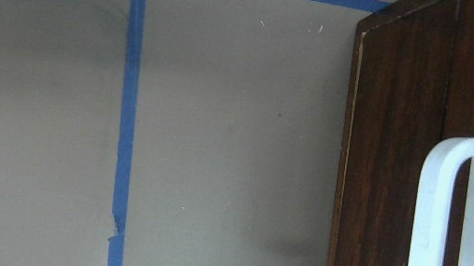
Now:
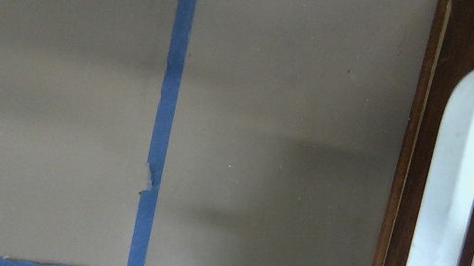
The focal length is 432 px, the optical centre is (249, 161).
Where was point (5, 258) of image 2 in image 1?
out of view
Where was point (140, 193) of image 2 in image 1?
[109, 239]
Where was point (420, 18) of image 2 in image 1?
[339, 61]
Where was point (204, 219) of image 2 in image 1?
[167, 256]
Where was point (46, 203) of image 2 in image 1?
[31, 256]
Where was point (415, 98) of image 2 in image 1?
[343, 130]
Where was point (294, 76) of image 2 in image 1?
[230, 125]
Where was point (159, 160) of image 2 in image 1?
[122, 210]
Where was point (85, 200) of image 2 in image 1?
[63, 250]
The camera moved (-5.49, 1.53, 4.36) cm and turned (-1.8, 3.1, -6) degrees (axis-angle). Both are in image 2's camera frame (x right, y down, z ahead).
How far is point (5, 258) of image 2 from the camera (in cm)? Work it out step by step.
Same point in image 1: out of view, so can't triangulate
Depth by eye ~ 23.7 cm
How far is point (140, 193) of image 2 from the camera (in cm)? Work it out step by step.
Same point in image 1: (109, 239)
Lens distortion: small
With the camera's turn undone = (109, 239) rotated by (1.8, -3.1, 6) degrees = (77, 210)
Parallax in x = 77 - 140 = -63 px
Pixels from centre = 77 - 249 = -172 px
Depth = (focal length * move right - pixels from centre * move ahead) / parallax = (432 * (-5.49) - (-172) * 4.36) / (-63) = (-2371.68 - (-749.92)) / (-63) = -1621.76 / (-63) = 25.7 cm
